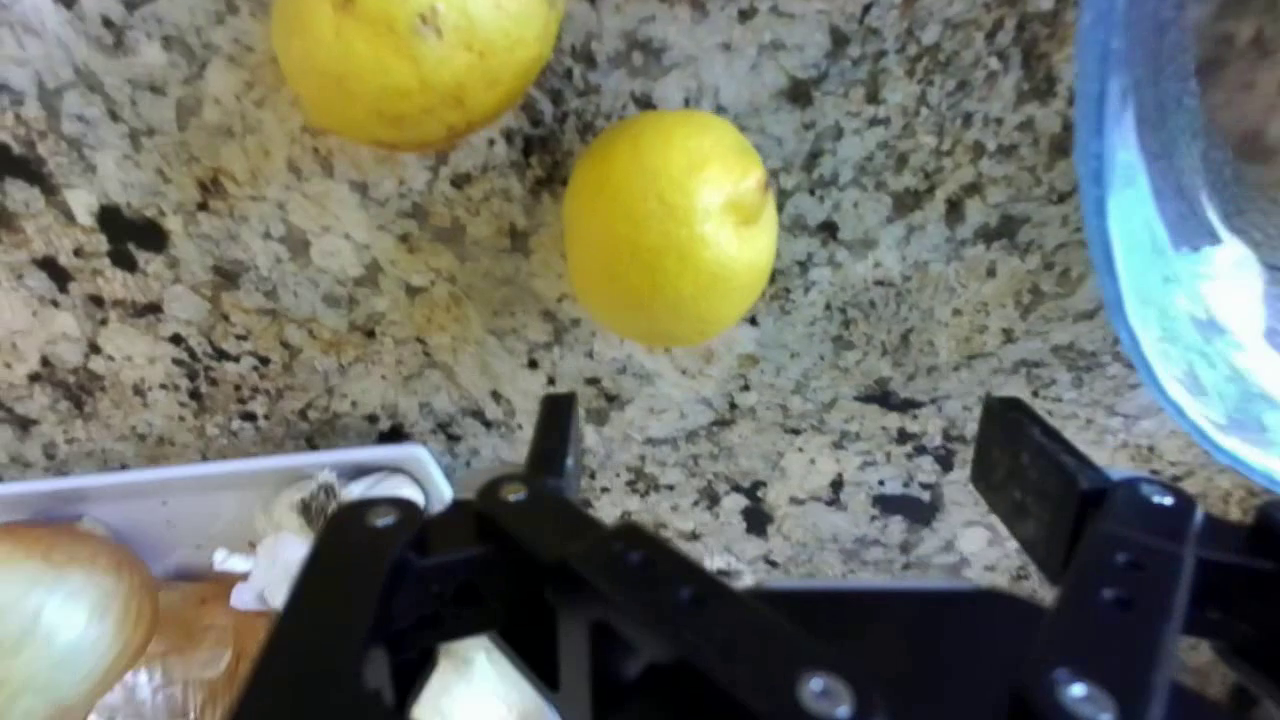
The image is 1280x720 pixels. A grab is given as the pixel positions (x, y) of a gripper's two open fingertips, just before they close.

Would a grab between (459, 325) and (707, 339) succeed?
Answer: No

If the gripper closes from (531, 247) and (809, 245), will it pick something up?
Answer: Yes

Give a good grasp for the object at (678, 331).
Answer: [[528, 215], [810, 220]]

